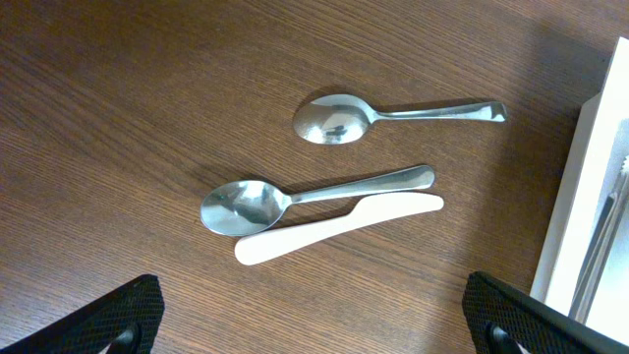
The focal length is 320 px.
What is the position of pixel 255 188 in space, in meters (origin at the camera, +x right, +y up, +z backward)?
(-0.047, -0.008, -0.248)

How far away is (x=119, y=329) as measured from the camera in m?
0.075

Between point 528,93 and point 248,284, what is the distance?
0.300 metres

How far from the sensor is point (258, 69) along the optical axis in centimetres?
27.0

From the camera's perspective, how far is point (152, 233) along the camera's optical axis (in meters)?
0.244

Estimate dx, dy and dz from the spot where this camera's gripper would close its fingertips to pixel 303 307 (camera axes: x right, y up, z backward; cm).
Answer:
(-0.9, -6.7, -15.3)

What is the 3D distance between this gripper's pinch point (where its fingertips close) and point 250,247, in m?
0.160

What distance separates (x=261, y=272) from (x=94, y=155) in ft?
0.524

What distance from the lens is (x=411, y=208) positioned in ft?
0.869

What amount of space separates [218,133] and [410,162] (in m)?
0.162

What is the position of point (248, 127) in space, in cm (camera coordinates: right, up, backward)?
(-5.6, 4.1, -26.2)

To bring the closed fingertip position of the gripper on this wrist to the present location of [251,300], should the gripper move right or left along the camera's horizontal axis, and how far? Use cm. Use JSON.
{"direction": "left", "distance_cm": 4.9}

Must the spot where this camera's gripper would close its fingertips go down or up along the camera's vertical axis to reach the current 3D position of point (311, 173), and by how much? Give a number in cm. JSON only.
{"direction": "up", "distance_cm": 3.7}

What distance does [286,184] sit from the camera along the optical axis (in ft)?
0.851

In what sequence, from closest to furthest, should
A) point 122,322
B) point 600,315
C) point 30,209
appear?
point 122,322
point 30,209
point 600,315

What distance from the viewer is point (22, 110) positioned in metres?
0.247

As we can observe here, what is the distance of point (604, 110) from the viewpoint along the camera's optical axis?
0.788 ft

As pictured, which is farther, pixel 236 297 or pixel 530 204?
pixel 530 204

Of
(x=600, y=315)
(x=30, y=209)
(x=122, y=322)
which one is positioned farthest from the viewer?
(x=600, y=315)

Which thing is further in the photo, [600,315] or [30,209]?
[600,315]

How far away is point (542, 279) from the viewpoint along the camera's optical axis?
26.1 centimetres

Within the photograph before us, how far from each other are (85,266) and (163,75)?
0.526 ft

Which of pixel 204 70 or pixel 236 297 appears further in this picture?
pixel 204 70

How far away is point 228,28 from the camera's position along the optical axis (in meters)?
0.273

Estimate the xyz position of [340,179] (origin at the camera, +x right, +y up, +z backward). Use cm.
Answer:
(2.0, -0.1, -26.4)

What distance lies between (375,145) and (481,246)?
12.4 cm

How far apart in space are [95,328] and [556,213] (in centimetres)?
32.6
